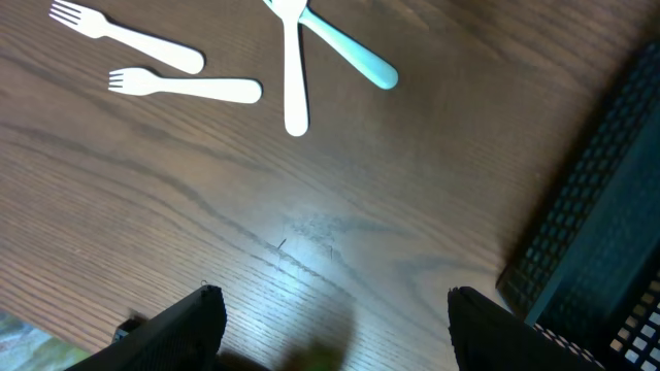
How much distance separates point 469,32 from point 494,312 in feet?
0.987

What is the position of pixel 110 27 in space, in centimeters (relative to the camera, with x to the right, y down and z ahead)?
(-22.4, -16.0, 33.4)

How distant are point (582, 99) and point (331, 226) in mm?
258

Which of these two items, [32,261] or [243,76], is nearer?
[243,76]

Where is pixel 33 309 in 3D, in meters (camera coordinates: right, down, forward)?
(-0.328, 0.136, 0.364)

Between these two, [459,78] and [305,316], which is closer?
[459,78]

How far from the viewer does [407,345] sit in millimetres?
330

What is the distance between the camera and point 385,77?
1.029 feet

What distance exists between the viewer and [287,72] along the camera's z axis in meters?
0.321

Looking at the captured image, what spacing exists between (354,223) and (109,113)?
274 mm

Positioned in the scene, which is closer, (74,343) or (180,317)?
(180,317)

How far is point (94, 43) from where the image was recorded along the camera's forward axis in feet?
1.109

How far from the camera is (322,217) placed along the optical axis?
0.329 metres

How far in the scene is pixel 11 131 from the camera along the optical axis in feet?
1.156

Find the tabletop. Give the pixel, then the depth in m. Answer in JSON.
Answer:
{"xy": [308, 227], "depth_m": 0.331}

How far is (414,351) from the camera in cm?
33.0

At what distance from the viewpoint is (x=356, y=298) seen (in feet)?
1.087

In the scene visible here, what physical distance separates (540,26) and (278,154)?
10.57 inches
